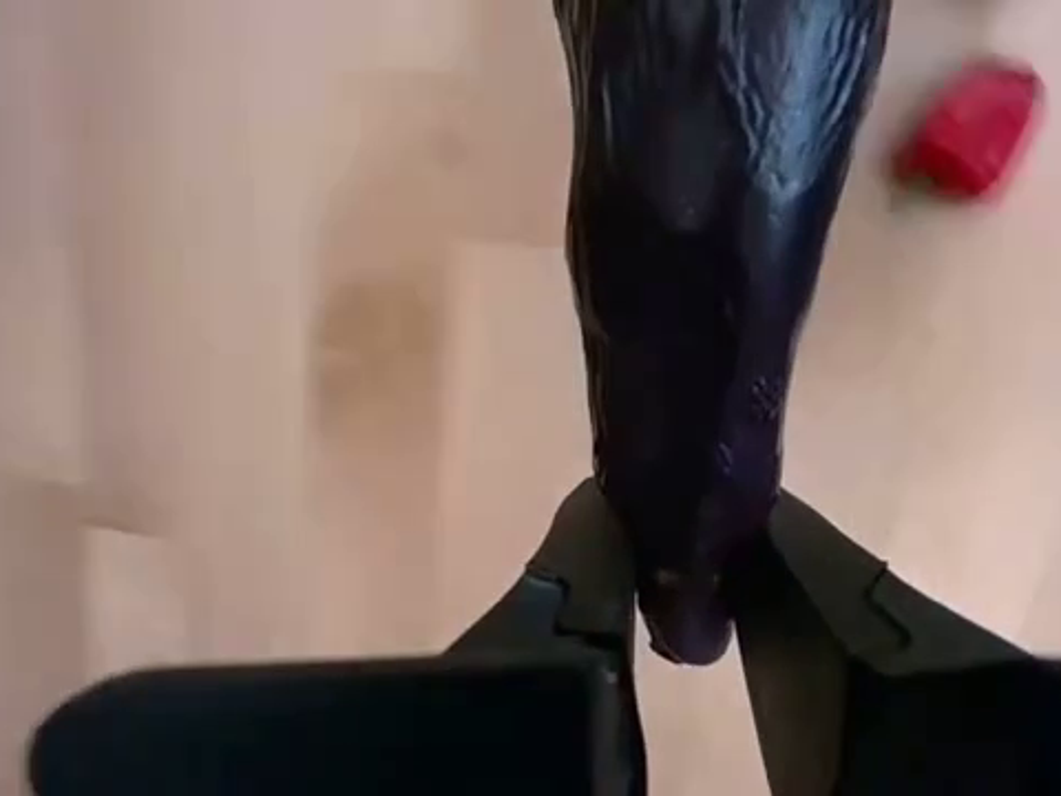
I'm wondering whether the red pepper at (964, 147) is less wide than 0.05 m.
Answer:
yes
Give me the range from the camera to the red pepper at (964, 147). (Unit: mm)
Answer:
168 mm from the camera.
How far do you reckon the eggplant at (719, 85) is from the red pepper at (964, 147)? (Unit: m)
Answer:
Roughly 0.134 m in a straight line.
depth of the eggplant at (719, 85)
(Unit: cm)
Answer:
Estimated at 6.3 cm.
